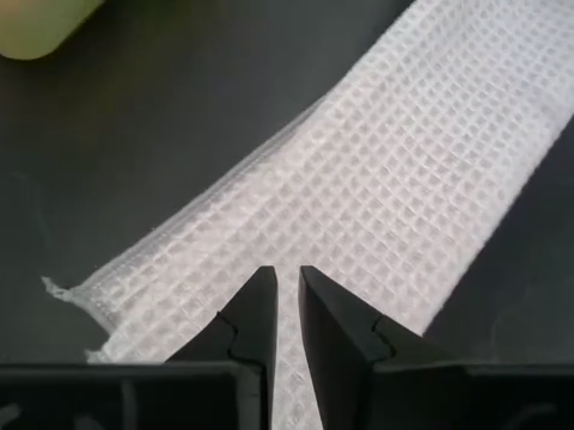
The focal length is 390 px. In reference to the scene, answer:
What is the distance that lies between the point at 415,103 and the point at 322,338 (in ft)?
0.50

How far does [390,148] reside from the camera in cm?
18.7

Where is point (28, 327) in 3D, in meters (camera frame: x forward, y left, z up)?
(0.142, 0.101, -0.044)

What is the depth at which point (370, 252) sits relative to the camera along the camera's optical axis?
17.0cm

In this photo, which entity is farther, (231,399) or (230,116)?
(230,116)

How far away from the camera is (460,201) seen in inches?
7.31

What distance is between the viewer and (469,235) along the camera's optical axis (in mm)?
182

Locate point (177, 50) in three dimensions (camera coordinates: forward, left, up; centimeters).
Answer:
(19.0, 5.5, 8.3)

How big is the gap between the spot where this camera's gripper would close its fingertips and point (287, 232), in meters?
0.06

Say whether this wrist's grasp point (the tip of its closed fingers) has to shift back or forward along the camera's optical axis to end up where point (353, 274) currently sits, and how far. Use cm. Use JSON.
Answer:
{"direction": "forward", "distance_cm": 5.6}

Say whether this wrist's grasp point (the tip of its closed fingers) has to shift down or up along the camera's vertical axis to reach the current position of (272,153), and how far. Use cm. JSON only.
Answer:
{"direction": "up", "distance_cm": 4.9}

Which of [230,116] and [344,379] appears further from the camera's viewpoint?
[230,116]

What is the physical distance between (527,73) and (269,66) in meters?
0.14

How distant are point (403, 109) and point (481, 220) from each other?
0.209ft

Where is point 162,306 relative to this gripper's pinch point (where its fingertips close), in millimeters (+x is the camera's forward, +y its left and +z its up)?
(43, 51, -17)

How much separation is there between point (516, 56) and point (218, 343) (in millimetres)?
232

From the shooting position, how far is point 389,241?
17.4 cm

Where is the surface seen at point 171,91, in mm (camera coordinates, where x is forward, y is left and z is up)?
(183, 56, 60)

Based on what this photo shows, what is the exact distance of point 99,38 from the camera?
0.605 ft

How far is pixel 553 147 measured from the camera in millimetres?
212

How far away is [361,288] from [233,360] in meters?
0.12

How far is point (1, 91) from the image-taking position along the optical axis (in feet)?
0.55

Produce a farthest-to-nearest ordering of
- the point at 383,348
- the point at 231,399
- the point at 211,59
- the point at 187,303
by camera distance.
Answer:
the point at 211,59 > the point at 187,303 > the point at 383,348 > the point at 231,399

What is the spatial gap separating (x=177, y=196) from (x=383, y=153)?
0.10 metres

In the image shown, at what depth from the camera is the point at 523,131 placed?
0.20 m

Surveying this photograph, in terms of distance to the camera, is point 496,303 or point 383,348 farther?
point 496,303

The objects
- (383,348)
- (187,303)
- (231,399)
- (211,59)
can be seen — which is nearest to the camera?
(231,399)
